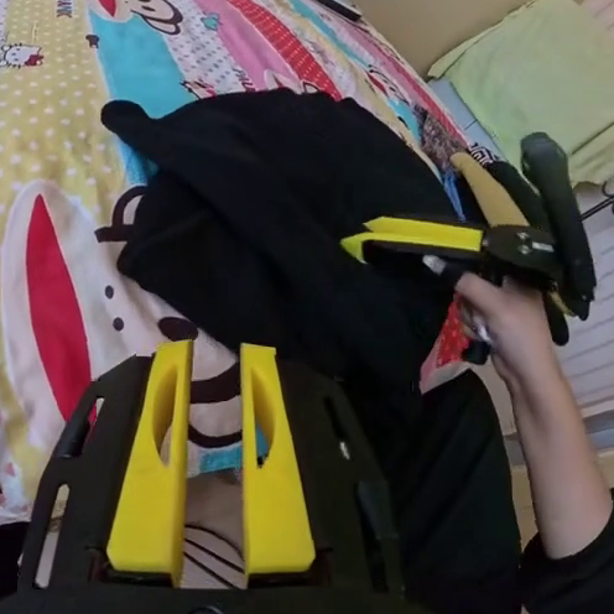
I want to know how far the point at x=249, y=333 is from the camera. Answer in centimetres.
That's 25 cm.

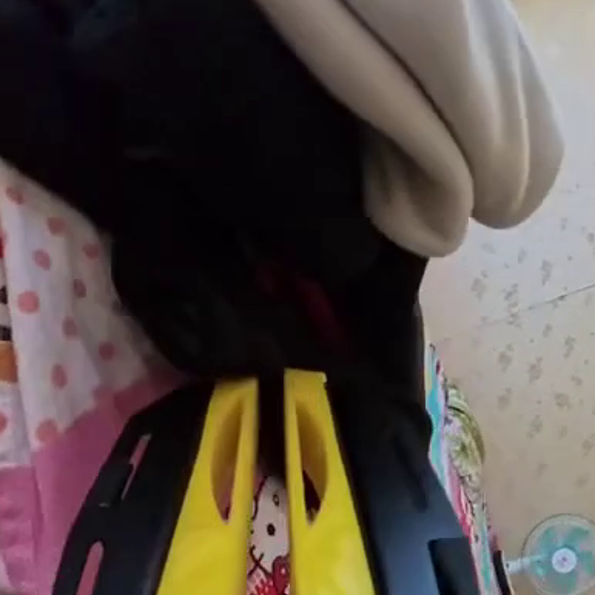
I want to know how far the point at x=470, y=453 is from the camera. Answer in centimetres.
That's 145 cm.

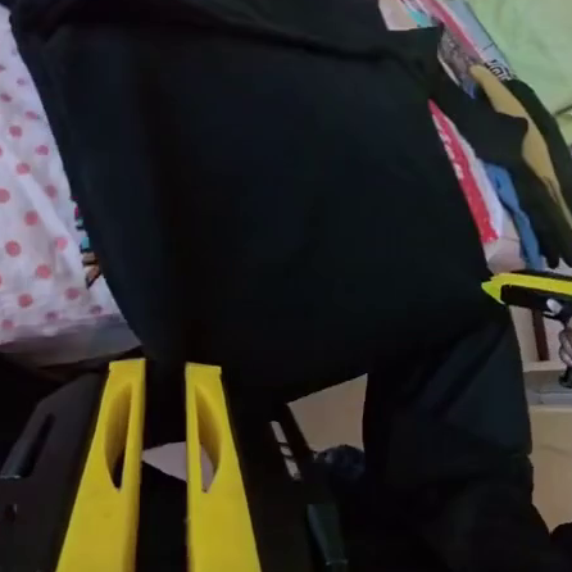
I want to know how far the point at x=21, y=355 is from the camera. Answer in centimetres.
That's 23 cm.

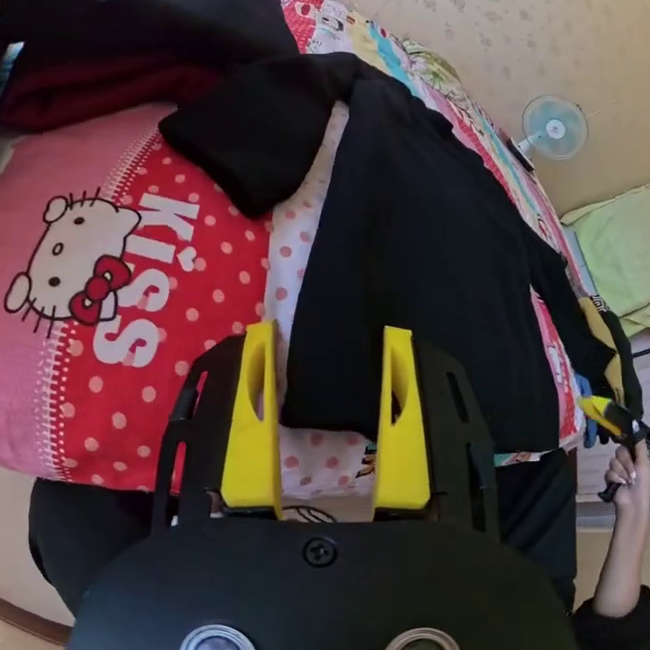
I want to know how far the point at x=571, y=230 is from the camera. Answer in centimetres.
That's 178 cm.

